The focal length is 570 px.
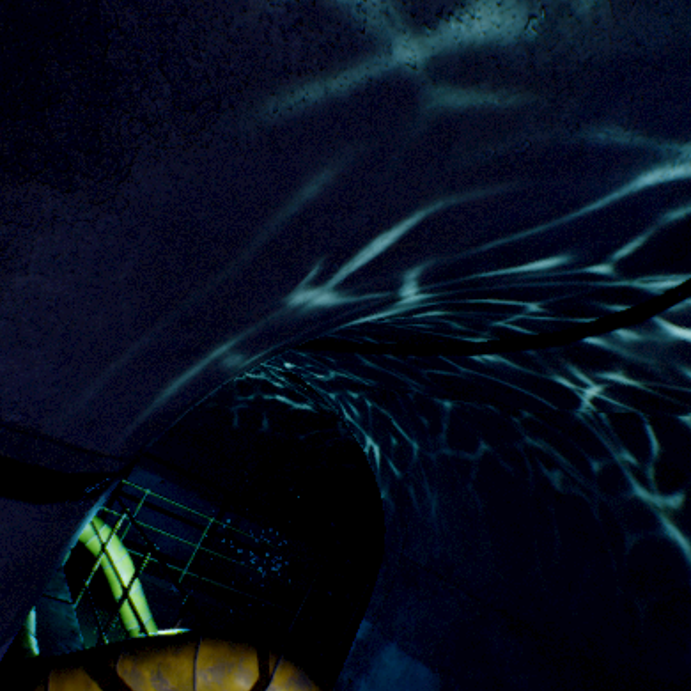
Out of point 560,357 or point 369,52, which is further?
point 560,357

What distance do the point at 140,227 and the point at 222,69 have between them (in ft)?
1.38

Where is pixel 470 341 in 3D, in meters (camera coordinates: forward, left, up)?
(4.04, -0.84, 0.01)

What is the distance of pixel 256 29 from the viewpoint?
1.18 m

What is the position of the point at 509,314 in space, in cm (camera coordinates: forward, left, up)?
(310, -84, 15)

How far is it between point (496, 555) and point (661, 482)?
7.55 feet

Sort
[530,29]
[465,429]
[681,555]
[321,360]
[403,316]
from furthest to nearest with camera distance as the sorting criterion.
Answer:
[321,360] > [465,429] > [681,555] > [403,316] > [530,29]

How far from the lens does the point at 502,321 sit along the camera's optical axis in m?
3.28

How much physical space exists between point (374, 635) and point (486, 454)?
291cm

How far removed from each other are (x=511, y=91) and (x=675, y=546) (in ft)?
12.8

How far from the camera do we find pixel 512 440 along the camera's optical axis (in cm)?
526

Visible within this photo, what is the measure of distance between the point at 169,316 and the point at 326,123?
0.70 meters

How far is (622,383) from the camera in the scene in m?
3.28

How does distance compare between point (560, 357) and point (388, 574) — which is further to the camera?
point (388, 574)

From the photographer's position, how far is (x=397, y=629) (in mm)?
6613

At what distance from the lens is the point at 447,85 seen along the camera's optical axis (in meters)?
1.39

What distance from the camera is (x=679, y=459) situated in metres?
3.80

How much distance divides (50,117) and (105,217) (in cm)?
24

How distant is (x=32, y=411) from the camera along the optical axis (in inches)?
60.1

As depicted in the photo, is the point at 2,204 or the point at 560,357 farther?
the point at 560,357

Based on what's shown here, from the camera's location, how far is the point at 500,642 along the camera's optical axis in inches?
220

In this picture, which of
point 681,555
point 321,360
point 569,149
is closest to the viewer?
point 569,149

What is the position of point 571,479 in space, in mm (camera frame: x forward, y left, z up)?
(4899, -1858, -1141)
